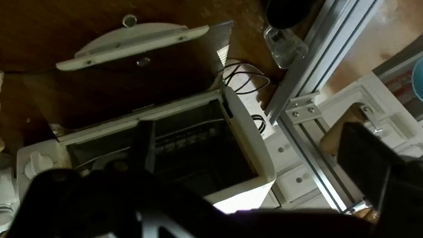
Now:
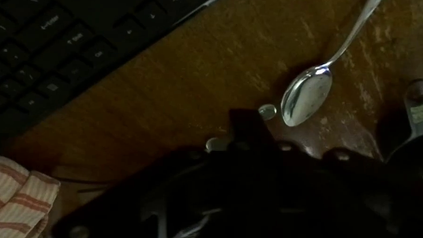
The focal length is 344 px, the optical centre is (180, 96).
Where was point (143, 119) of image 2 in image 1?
[62, 2]
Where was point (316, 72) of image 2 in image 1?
out of view
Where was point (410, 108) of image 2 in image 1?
out of view
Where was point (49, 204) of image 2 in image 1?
out of view
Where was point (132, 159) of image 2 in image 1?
[63, 46]
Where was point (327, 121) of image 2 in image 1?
out of view
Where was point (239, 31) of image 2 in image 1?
out of view
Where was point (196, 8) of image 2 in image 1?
out of view
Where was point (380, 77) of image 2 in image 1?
out of view
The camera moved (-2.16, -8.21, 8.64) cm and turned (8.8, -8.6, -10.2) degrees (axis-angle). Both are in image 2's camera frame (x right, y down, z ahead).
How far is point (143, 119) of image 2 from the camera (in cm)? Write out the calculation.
Same point in image 1: (62, 2)
Lens distortion: small
With the camera's turn undone = (62, 2) rotated by (-8.8, 8.6, 10.2) degrees = (132, 45)
Disparity in y = 45 - 119 = -74 px
Pixels from centre = 45 - 96 = -51 px
Depth = (focal length * move down - pixels from centre * move ahead) / disparity = (344 * (-8.21) - (-51) * 8.64) / (-74) = (-2824.24 - (-440.64)) / (-74) = -2383.6 / (-74) = 32.2 cm
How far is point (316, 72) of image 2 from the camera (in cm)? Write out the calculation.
Same point in image 1: out of view, so can't triangulate
Estimated depth ~ 29.8 cm
